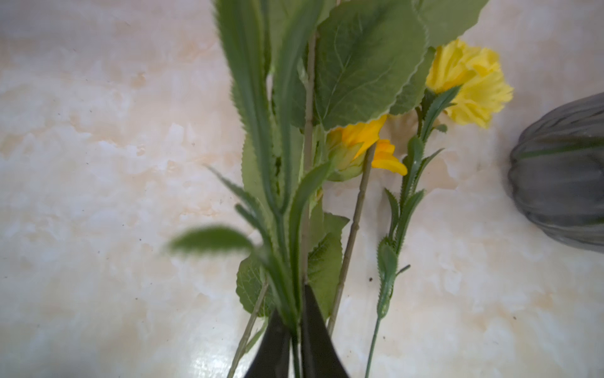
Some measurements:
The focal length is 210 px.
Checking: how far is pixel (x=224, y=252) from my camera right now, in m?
That's 0.168 meters.
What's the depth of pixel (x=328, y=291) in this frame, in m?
It's 0.142 meters away.
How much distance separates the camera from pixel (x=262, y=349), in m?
Roughly 0.064 meters from the viewpoint.
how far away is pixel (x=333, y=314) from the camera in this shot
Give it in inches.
5.6 inches.
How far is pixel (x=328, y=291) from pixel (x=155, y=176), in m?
Looks like 0.158 meters.
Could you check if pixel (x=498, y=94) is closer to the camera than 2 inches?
No
